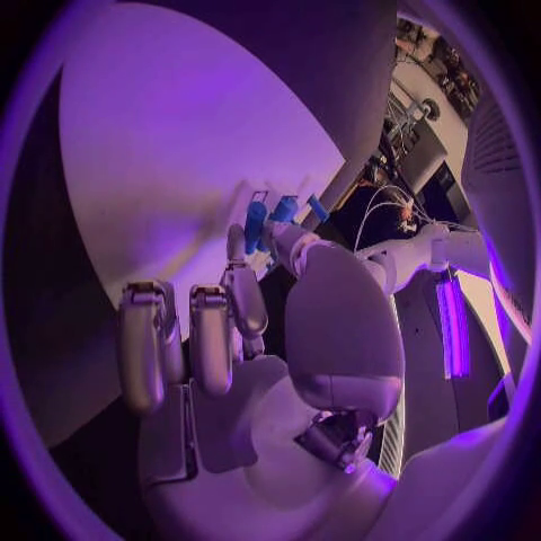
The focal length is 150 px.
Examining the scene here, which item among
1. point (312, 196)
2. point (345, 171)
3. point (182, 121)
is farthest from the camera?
point (345, 171)

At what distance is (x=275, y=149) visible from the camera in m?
0.11

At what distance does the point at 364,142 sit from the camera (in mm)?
280

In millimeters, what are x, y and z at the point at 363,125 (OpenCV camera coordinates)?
(183, -219, 201)

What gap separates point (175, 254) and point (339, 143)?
0.837 ft

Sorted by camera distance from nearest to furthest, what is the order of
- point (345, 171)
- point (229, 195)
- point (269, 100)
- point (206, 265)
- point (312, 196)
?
point (269, 100)
point (229, 195)
point (206, 265)
point (312, 196)
point (345, 171)

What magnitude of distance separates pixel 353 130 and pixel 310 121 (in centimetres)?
15.1

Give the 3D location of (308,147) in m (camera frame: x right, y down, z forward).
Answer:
(0.045, -0.107, 0.140)

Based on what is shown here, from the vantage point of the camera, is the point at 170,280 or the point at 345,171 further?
the point at 345,171

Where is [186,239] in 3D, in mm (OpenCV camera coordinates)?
(-63, -19, 108)

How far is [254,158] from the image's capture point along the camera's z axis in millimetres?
102

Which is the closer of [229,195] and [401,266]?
[229,195]

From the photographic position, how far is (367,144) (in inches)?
12.63

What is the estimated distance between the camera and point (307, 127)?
0.377 feet

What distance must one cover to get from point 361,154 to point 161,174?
493 millimetres

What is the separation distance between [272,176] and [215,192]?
6.2cm

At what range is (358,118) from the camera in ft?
0.56

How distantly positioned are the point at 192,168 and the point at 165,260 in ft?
0.21

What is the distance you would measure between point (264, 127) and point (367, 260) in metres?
0.33

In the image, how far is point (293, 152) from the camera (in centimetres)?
13.0

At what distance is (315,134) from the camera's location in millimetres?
130

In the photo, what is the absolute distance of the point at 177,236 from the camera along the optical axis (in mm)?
99

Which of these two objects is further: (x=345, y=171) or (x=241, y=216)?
(x=345, y=171)
